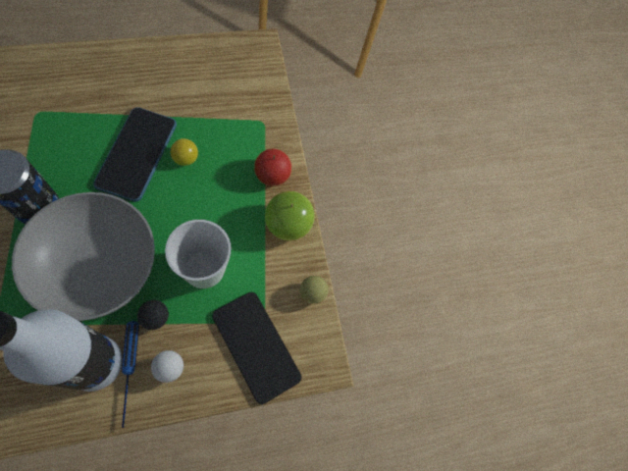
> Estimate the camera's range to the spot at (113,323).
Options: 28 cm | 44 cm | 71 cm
71 cm
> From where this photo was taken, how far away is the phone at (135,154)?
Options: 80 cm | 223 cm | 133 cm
80 cm
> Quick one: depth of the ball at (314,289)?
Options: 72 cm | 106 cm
72 cm
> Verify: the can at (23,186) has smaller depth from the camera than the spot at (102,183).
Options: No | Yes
Yes
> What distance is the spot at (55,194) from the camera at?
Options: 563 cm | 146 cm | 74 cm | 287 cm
74 cm
